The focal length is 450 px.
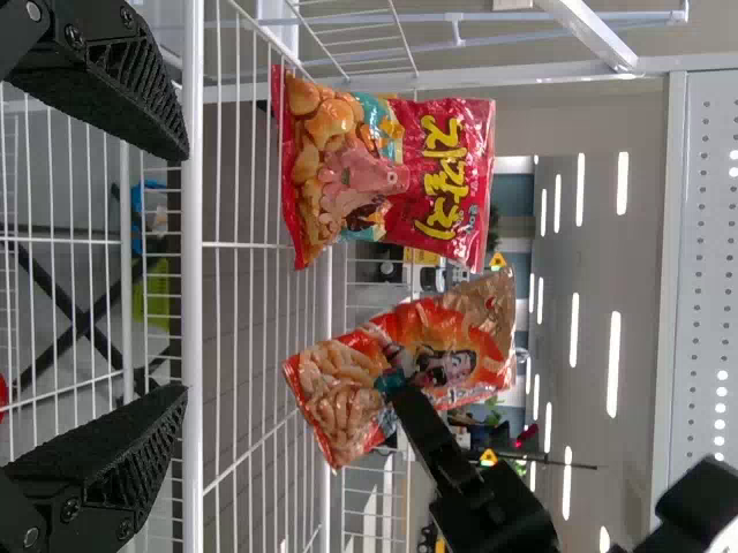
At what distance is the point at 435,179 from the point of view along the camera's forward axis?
401 millimetres

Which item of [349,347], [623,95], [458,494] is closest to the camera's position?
[458,494]

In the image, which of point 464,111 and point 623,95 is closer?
point 464,111

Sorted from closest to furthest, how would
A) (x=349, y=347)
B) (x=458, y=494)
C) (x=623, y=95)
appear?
1. (x=458, y=494)
2. (x=349, y=347)
3. (x=623, y=95)

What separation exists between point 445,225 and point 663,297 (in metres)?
0.23

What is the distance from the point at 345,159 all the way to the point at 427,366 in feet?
0.62

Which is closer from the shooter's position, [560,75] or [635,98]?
[560,75]

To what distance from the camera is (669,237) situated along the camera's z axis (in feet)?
1.42

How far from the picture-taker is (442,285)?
4706 millimetres

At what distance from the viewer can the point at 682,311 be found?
434 mm

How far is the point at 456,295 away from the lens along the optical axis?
0.39 meters

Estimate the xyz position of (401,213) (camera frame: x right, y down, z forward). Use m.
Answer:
(0.031, -0.054, 0.421)

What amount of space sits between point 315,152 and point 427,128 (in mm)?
109

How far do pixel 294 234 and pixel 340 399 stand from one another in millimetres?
147

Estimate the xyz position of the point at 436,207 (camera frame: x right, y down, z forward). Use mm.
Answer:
(62, -58, 411)

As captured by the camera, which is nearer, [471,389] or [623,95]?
[471,389]

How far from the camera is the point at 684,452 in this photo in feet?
1.44

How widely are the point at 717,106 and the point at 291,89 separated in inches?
15.52

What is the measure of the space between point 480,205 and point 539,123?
4.372ft

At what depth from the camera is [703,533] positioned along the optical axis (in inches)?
8.92

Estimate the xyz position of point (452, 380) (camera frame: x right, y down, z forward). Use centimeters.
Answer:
(7.2, 9.3, 38.8)

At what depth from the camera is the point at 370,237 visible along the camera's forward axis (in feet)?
1.41

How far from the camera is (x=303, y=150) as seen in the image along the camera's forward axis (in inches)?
15.20
